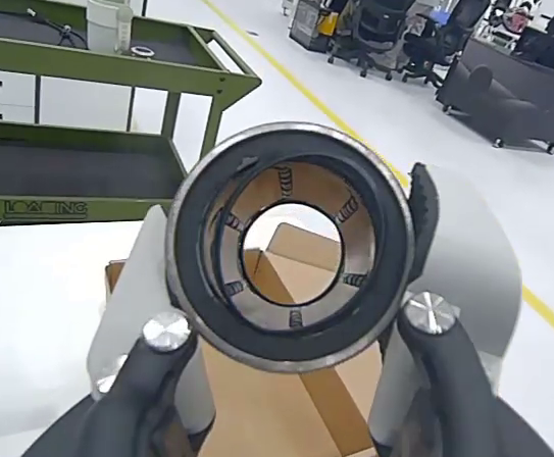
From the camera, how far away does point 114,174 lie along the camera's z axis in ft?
4.117

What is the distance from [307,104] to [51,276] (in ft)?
9.234

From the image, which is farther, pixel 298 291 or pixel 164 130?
pixel 164 130

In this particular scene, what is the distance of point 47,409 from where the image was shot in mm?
441

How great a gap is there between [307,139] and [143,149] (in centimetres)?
135.3

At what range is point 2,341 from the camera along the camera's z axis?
577mm

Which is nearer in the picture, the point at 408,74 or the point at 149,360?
the point at 149,360

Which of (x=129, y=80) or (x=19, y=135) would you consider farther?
(x=19, y=135)

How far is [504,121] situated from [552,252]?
5.437 feet

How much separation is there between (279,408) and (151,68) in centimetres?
66.8

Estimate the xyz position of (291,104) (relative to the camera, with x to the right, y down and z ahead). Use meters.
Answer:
(0.076, -0.816, 3.196)

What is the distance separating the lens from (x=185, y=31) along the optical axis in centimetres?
121.5

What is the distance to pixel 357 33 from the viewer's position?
445.3cm

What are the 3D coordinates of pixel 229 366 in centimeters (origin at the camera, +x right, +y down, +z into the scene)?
(-6.1, 16.8, 60.9)

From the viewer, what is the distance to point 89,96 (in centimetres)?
198.5

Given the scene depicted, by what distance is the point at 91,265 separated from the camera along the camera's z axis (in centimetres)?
70.4

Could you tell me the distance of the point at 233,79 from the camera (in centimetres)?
100.5
